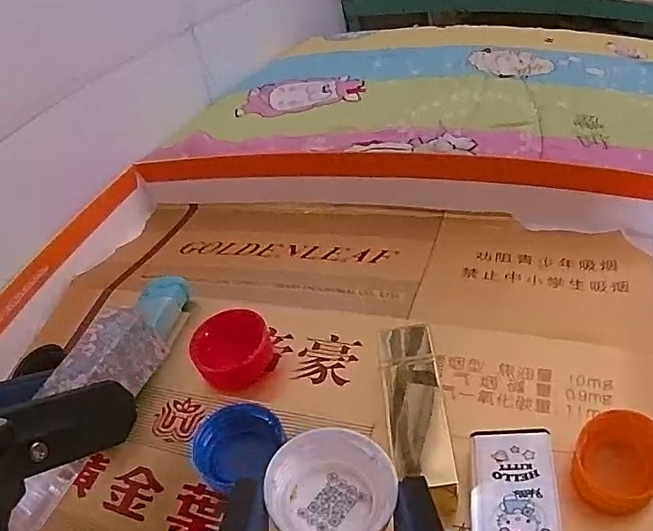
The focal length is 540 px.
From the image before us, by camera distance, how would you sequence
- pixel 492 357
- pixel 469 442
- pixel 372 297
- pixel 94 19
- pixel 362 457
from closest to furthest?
pixel 362 457 → pixel 469 442 → pixel 492 357 → pixel 372 297 → pixel 94 19

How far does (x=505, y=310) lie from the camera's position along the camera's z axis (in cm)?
20.3

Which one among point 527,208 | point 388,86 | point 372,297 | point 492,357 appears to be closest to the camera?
point 492,357

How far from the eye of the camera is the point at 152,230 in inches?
12.26

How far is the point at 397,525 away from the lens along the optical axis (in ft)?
0.34

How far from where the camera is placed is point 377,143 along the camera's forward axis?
1.166 feet

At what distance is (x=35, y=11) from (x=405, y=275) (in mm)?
326

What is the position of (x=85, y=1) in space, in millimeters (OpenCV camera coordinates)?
(-190, -220, 369)

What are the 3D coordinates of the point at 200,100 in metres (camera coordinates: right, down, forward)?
(-0.128, -0.173, 0.533)

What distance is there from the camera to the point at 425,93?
429 millimetres

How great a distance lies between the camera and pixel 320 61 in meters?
0.58

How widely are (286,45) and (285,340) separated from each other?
61.3cm

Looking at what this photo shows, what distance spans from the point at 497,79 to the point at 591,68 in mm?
112

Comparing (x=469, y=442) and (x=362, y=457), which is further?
(x=469, y=442)

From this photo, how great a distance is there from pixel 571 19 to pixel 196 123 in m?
0.75

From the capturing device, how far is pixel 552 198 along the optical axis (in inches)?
9.49

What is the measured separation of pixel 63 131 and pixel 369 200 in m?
0.24

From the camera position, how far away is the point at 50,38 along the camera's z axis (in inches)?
13.42

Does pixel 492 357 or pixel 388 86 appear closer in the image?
pixel 492 357

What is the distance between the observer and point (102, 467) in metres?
0.18

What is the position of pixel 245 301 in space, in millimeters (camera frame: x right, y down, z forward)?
(-35, 15, 231)

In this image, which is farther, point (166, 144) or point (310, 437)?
point (166, 144)

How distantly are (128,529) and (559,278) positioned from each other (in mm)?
192
